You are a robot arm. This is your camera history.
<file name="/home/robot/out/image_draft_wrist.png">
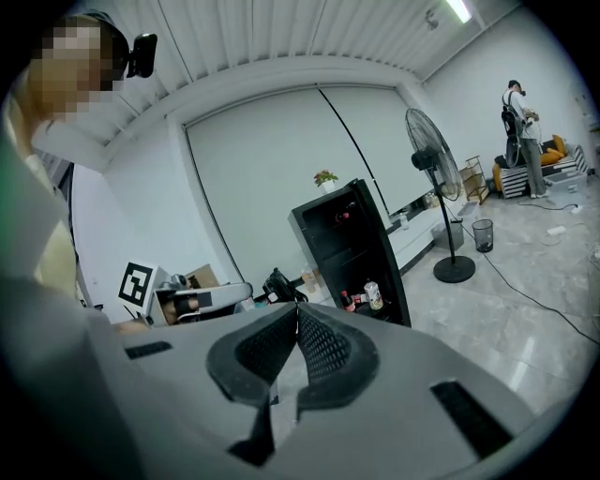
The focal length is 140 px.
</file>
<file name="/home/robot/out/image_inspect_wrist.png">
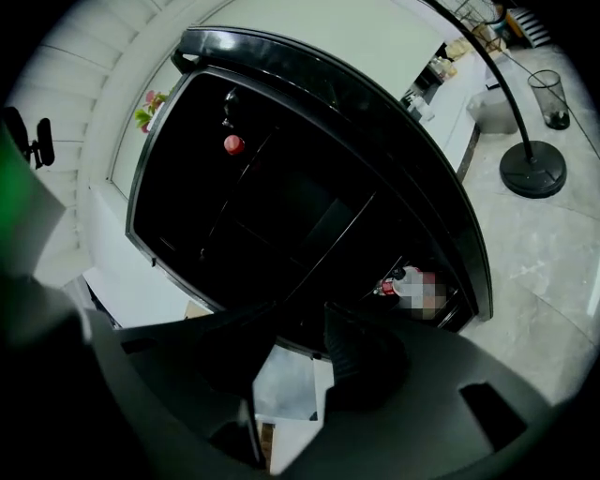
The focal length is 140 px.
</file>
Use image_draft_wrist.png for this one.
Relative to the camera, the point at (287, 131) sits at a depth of 4.4 feet.
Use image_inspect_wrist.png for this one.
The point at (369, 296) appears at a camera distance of 1.9 feet.
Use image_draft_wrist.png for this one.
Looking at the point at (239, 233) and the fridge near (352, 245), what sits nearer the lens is the fridge near (352, 245).
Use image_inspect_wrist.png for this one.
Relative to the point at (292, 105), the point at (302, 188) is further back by 1.1 feet.
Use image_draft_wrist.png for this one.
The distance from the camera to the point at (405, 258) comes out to 4.4 feet.
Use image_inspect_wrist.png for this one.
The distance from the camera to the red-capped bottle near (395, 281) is 1.0 feet.
